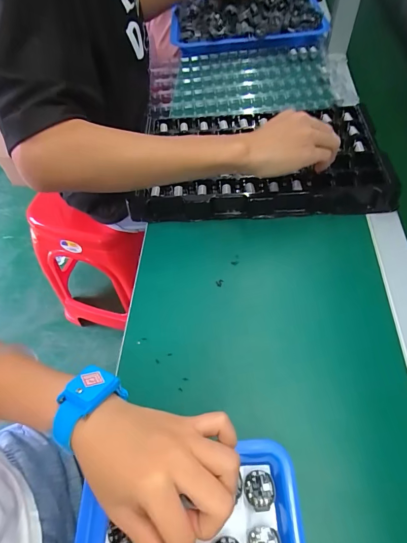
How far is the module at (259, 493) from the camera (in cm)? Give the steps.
Edges: (259, 469), (259, 512)
Real span ≈ 3.6 cm
Span in the image = 512 − 469 = 43 px
Focal length ≈ 340 px
Distance from the camera = focal length × real span ÷ span in the image = 340 × 3.6 ÷ 43 = 28.5 cm
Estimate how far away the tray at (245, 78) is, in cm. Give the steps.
Edges: (151, 88), (329, 77)
Real span ≈ 33.6 cm
Span in the image = √((329 − 151)² + (88 − 77)²) = 178 px
Distance from the camera = focal length × real span ÷ span in the image = 340 × 33.6 ÷ 178 = 64.2 cm
